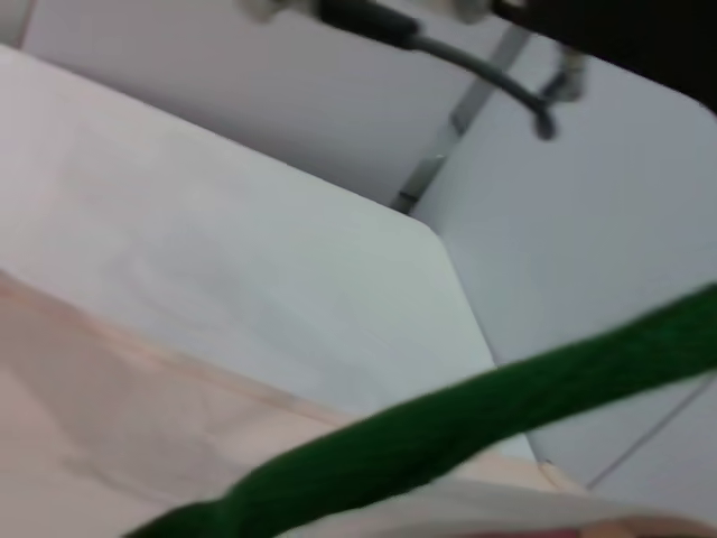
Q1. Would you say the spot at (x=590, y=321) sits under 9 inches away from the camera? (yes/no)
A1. no

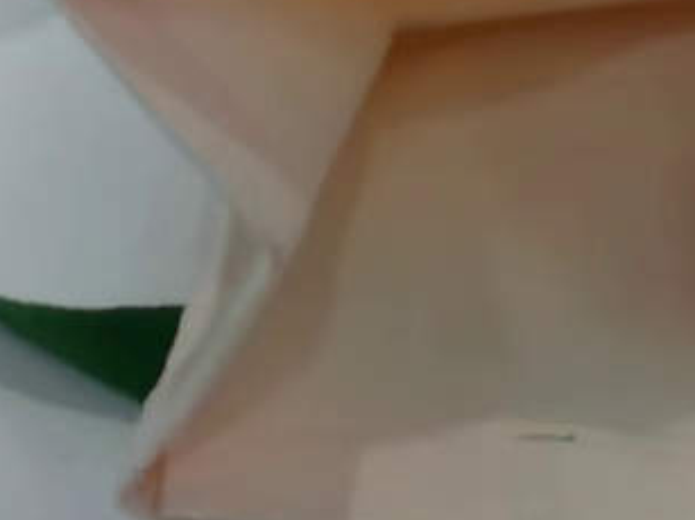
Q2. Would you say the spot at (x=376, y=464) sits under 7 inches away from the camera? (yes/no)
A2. no

